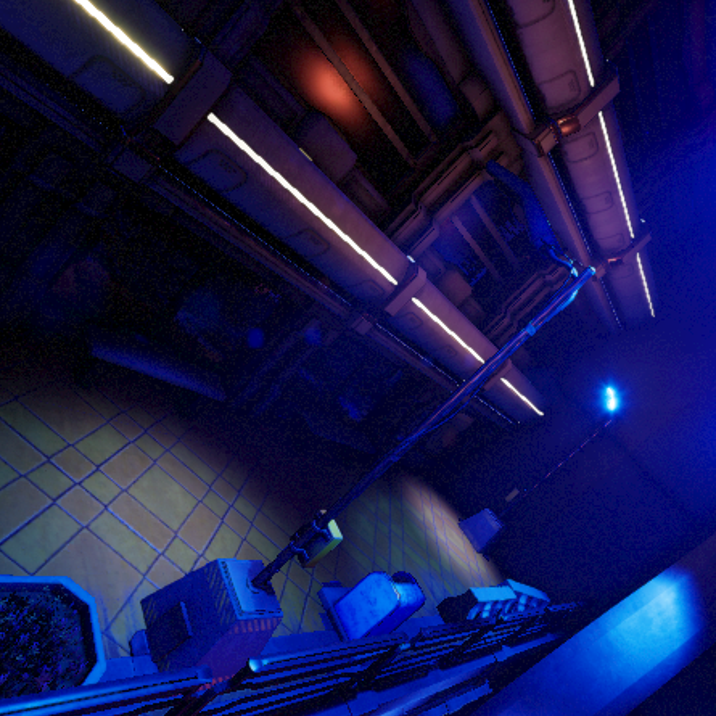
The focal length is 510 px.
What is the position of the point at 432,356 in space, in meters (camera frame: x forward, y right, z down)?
(12.30, 1.80, -0.05)

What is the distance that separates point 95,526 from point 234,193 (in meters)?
4.48

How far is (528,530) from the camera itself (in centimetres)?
1619

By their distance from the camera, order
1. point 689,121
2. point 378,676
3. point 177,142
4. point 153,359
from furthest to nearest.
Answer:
point 689,121, point 153,359, point 378,676, point 177,142

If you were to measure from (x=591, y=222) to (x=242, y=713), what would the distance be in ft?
37.1

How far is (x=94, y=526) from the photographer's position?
612 centimetres

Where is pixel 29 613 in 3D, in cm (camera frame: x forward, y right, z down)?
(407, -250, 195)

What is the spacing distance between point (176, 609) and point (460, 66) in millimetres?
8774

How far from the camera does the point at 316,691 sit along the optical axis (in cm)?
572

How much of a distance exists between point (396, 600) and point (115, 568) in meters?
3.87

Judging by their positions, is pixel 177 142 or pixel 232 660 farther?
pixel 177 142

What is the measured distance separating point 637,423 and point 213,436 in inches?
499

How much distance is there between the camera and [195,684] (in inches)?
145

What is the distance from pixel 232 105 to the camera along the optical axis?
617 centimetres

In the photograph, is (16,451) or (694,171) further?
(694,171)

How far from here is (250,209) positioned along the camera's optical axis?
7291 mm

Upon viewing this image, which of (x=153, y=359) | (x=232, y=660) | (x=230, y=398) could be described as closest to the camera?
(x=232, y=660)

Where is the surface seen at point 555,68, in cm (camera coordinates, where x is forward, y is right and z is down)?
(799, 315, -461)

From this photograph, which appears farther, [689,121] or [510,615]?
[689,121]

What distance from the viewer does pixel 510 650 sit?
11.2 m

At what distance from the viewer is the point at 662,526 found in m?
15.5

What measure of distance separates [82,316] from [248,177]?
369 centimetres

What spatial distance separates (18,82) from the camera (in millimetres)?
5334
